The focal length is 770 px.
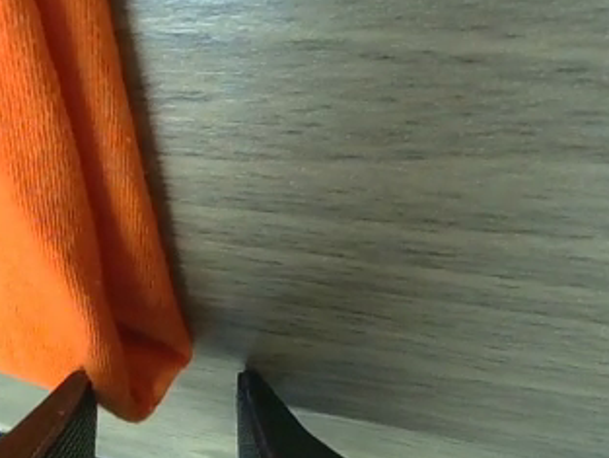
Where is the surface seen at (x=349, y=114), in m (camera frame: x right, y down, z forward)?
(0.005, -0.014, 0.101)

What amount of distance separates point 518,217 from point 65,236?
69 mm

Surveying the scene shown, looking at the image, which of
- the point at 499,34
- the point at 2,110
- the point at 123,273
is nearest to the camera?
the point at 499,34

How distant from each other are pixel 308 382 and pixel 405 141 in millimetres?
58

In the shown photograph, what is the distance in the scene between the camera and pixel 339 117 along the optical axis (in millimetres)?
101

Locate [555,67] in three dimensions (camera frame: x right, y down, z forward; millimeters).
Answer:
(27, -17, 89)

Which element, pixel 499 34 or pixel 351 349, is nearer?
pixel 499 34

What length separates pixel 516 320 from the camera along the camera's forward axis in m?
0.115

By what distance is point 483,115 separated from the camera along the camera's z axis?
95 millimetres

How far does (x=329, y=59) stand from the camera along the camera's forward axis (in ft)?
0.316

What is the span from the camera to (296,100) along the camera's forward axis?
10.1 centimetres

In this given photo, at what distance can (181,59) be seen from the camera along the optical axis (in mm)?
102

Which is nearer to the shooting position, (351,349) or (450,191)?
(450,191)

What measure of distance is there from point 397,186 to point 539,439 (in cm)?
5.5

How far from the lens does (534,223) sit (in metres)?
0.103

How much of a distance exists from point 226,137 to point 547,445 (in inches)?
2.95

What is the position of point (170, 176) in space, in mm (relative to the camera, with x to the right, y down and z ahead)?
(-21, -8, 117)

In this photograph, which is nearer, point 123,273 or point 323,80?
point 323,80

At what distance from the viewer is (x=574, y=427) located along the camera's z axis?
0.127m

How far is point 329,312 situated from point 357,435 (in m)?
0.034

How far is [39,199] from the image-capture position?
11.8 centimetres

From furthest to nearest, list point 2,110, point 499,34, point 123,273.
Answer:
point 123,273, point 2,110, point 499,34
